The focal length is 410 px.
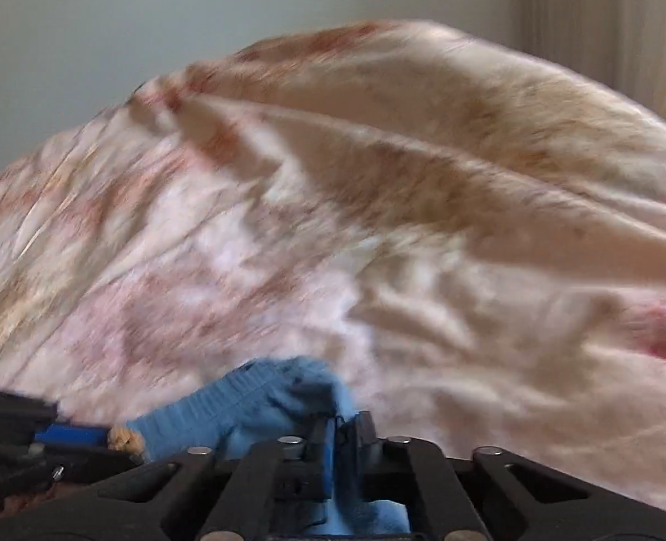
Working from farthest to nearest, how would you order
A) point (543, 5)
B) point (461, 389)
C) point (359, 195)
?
point (543, 5) → point (359, 195) → point (461, 389)

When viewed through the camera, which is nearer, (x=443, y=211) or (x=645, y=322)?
(x=645, y=322)

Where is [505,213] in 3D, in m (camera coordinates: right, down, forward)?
(0.097, -0.034, 0.220)

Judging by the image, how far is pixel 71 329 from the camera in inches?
10.25

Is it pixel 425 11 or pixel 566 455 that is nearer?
pixel 566 455

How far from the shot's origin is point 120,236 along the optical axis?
337 mm

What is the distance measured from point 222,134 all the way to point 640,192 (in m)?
0.406

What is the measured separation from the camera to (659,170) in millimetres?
208

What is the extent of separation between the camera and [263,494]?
6.5 centimetres

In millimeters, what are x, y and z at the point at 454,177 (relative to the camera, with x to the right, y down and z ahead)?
(75, -60, 251)

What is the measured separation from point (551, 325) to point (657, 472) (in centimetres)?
8.5

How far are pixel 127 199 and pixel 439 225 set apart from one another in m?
0.315

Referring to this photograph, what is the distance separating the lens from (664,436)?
0.115 m

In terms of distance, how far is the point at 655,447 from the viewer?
0.377ft

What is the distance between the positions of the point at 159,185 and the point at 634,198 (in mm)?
395

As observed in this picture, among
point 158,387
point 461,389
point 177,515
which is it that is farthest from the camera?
point 158,387

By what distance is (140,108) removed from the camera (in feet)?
2.132

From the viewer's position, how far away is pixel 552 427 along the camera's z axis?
0.466ft

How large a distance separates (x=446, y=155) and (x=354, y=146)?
0.277 ft

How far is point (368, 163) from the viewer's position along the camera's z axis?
0.303 meters

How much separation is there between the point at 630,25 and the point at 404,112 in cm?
146.6

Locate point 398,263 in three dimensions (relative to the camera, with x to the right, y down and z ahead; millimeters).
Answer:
(37, -4, 233)

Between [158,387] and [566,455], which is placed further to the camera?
[158,387]
